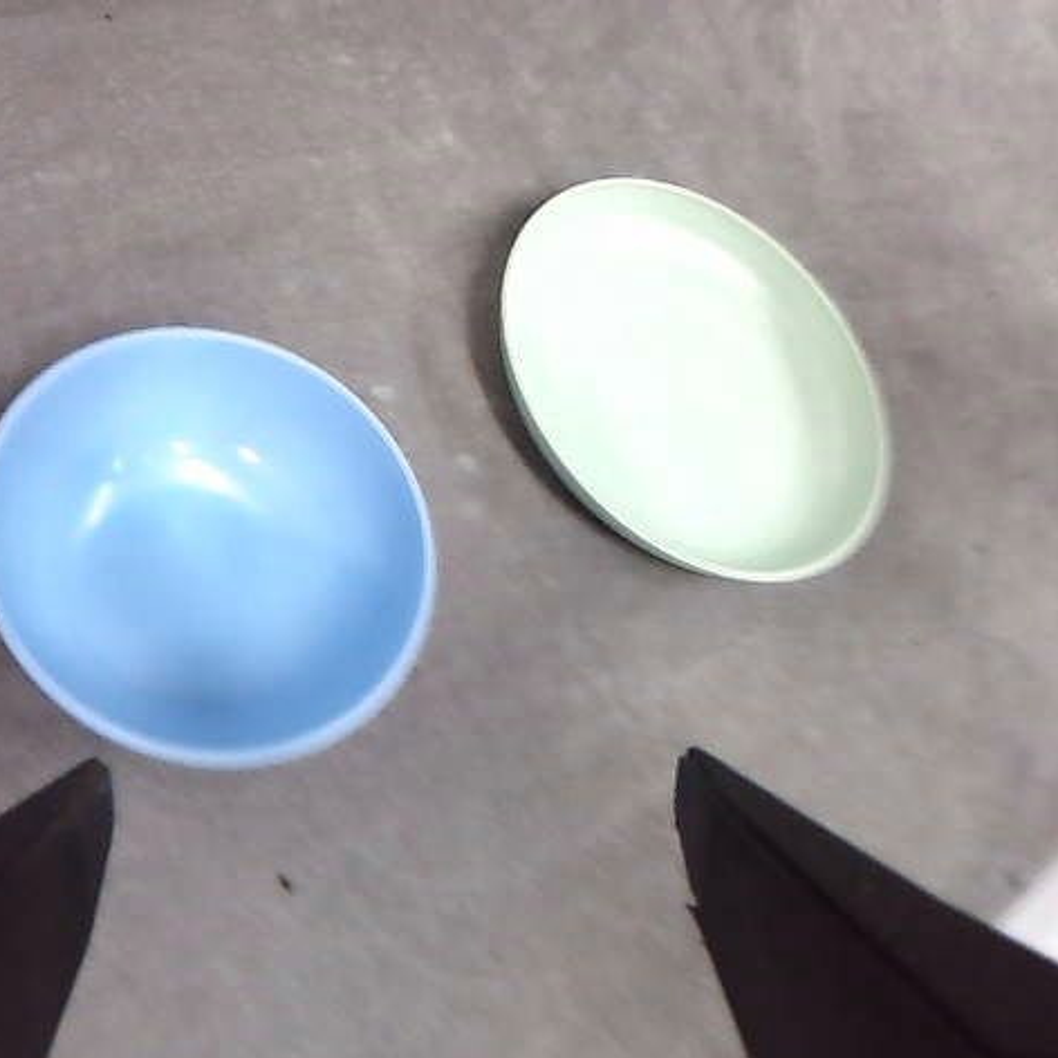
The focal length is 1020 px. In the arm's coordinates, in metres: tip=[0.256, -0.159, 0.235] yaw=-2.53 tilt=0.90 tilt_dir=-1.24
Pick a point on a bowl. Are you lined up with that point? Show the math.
Bowl: pixel (200, 548)
Where the gripper would land, going straight down: (161, 965)
Gap right in the picture ≈ -0.004 m
Gap up in the picture ≈ 0.129 m
Picture right, in the arm's axes = (cos(yaw), sin(yaw)) = (cos(-2.53), sin(-2.53)) = (-0.819, -0.574)
Picture up, in the arm's axes = (-sin(yaw), cos(yaw)) = (0.574, -0.819)
Move = gap right · picture right + gap up · picture up = -0.004 · (-0.819, -0.574) + 0.129 · (0.574, -0.819) = (0.077, -0.103) m
Goal = tip + move = (0.256, -0.159) + (0.077, -0.103) = (0.333, -0.262) m
Distance to move = √(0.077² + (-0.103)²) = 0.129 m
Lined up (within 0.02 m)? 0.129 ≥ 0.02, so no
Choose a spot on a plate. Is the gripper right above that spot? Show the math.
Plate: pixel (698, 377)
Where the gripper would land, going straight down: (161, 965)
Gap right in the picture ≈ 0.218 m
Gap up in the picture ≈ 0.260 m
Picture right, in the arm's axes = (cos(yaw), sin(yaw)) = (cos(-2.53), sin(-2.53)) = (-0.819, -0.574)
Picture up, in the arm's axes = (-sin(yaw), cos(yaw)) = (0.574, -0.819)
Move = gap right · picture right + gap up · picture up = 0.218 · (-0.819, -0.574) + 0.260 · (0.574, -0.819) = (-0.029, -0.338) m
Goal = tip + move = (0.256, -0.159) + (-0.029, -0.338) = (0.227, -0.497) m
Distance to move = √((-0.029)² + (-0.338)²) = 0.339 m
Lined up (within 0.02 m)? 0.339 ≥ 0.02, so no
